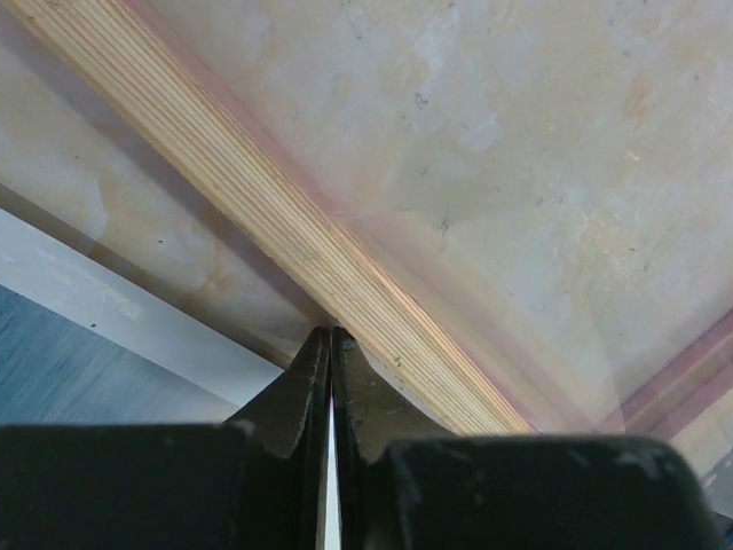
From point column 103, row 26, how far is point column 584, row 368? I need it in centimetres.
Answer:
19.7
If I'm looking through this camera, how far away is point column 522, row 60? I need it in centimetres.
Answer:
13.9
Tell me the distance from the camera to point column 207, row 375. I need it in centimetres.
Answer:
14.2
point column 664, row 386 further from lens than point column 320, row 407
True or false?
Answer:
True
How far does point column 584, row 368 lie from the point of view of this shot? I need it in centimetres.
Answer:
20.3
